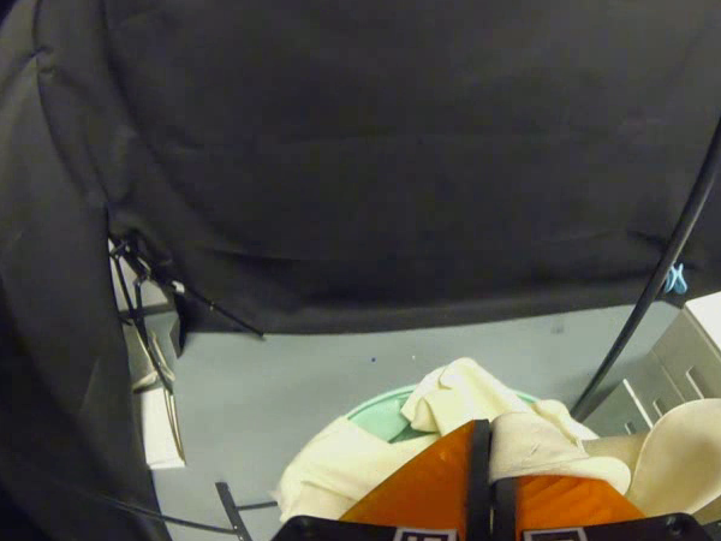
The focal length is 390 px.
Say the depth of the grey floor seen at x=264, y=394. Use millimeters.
1017 mm
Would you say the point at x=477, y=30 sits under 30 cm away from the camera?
no
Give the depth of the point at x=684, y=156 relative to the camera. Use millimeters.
599 mm
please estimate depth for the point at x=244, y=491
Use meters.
0.786 m
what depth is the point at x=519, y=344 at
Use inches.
40.3 in
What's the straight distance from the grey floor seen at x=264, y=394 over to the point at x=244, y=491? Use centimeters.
32.2 cm
